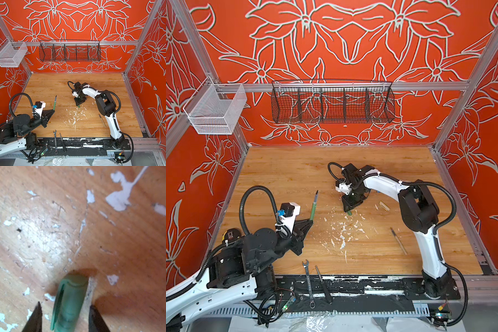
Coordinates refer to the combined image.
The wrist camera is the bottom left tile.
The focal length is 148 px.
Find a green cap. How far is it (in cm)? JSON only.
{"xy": [68, 314], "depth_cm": 9.1}
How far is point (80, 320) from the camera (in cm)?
10.5
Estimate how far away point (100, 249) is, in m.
0.083
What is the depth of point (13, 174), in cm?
8.3
